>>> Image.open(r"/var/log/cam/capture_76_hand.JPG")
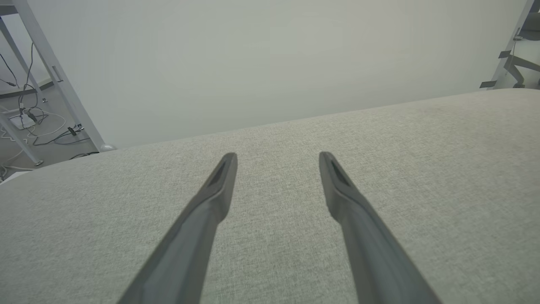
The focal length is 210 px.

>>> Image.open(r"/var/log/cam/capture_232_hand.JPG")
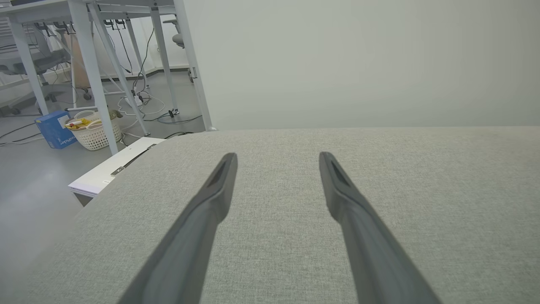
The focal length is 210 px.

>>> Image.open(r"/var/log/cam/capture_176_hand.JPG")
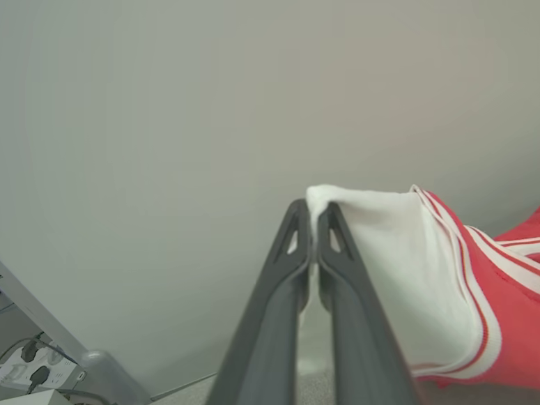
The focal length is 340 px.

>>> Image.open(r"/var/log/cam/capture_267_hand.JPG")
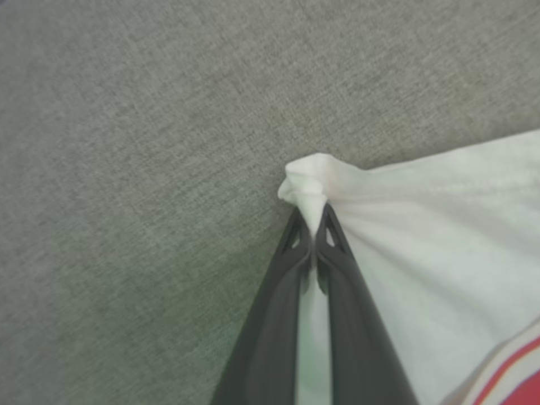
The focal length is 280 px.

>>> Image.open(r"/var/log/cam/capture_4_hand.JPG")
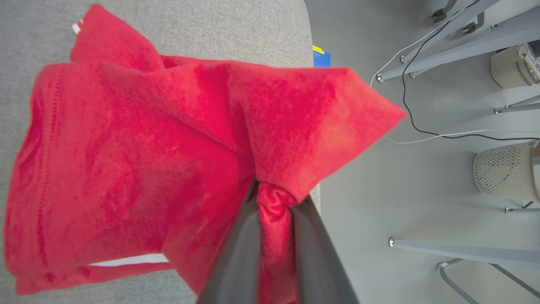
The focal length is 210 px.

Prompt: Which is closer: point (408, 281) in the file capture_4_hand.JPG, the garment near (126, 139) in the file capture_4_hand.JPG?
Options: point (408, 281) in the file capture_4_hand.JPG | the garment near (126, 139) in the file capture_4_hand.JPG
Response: the garment near (126, 139) in the file capture_4_hand.JPG

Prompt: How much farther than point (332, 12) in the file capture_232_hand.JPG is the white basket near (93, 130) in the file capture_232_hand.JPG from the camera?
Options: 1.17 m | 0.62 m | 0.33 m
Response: 0.62 m

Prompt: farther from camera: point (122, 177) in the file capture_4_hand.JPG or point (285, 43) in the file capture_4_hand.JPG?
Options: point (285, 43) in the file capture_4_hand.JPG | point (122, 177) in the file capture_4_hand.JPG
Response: point (285, 43) in the file capture_4_hand.JPG

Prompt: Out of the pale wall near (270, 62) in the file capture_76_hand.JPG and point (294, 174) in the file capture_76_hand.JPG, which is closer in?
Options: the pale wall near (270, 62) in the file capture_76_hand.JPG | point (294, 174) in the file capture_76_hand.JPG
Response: point (294, 174) in the file capture_76_hand.JPG

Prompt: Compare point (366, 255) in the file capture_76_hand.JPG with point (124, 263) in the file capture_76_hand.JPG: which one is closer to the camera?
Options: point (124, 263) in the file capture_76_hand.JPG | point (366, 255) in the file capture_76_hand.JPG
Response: point (366, 255) in the file capture_76_hand.JPG

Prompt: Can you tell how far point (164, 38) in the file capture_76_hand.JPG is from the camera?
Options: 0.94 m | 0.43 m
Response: 0.43 m

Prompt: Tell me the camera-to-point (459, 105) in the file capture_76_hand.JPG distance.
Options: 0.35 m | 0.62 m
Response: 0.35 m

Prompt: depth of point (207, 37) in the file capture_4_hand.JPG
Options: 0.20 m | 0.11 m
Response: 0.20 m

